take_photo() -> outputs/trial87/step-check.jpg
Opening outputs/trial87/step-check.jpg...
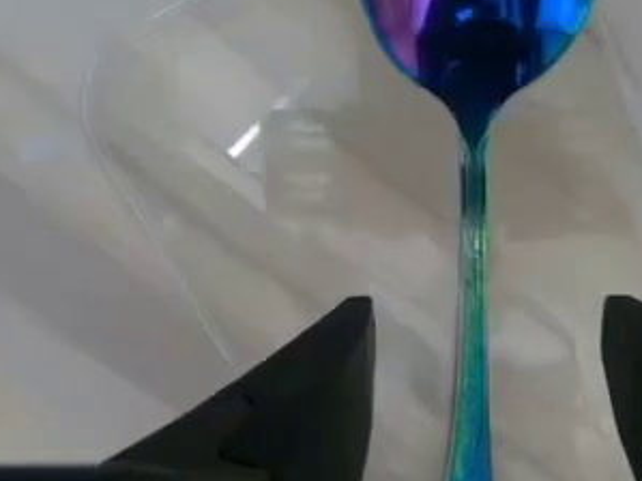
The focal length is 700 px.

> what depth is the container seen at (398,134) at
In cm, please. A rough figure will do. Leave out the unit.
16
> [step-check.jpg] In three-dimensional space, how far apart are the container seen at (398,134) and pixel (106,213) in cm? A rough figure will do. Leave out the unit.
8
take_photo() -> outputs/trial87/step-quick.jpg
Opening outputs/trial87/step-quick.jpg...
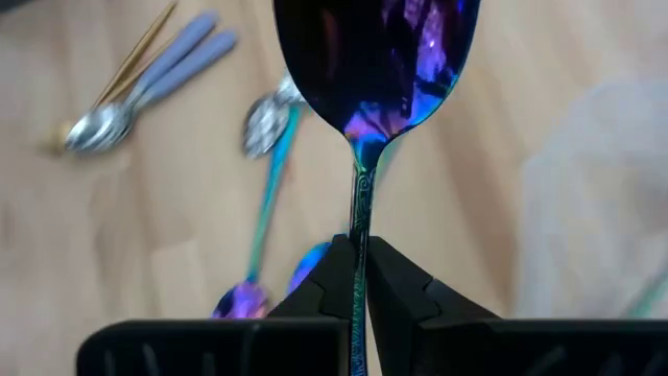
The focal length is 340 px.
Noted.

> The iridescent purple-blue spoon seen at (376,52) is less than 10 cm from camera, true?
yes
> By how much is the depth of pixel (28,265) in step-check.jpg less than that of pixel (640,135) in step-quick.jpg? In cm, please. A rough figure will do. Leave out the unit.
3
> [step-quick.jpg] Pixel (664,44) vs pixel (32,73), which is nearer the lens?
pixel (664,44)
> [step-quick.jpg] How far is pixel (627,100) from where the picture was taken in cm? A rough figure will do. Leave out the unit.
23
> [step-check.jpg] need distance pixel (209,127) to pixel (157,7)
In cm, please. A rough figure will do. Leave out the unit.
3
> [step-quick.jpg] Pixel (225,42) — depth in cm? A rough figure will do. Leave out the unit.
29
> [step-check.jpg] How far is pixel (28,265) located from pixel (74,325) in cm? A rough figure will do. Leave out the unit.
2
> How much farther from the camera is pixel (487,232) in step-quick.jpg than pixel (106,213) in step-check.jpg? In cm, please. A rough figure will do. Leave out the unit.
5
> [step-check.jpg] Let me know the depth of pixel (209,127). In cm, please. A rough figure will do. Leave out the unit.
17
